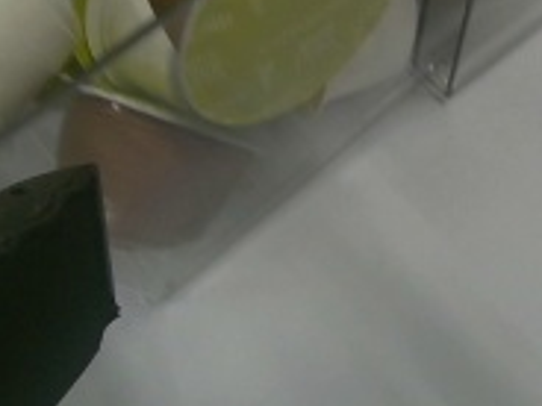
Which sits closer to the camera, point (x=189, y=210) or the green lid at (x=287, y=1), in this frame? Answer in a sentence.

Of point (x=189, y=210) and the green lid at (x=287, y=1), nearest the camera position is the green lid at (x=287, y=1).

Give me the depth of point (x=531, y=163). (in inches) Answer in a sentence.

From the viewpoint of this photo, point (x=531, y=163) is 7.1 inches away.

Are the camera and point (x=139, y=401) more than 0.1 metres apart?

yes

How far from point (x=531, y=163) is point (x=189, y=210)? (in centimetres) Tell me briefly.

As the crow flies, point (x=189, y=210) to point (x=531, y=163) is 9.8 centimetres.

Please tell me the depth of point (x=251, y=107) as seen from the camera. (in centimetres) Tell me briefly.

Point (x=251, y=107) appears at a camera distance of 13.1 centimetres.

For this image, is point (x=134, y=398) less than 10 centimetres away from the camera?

no

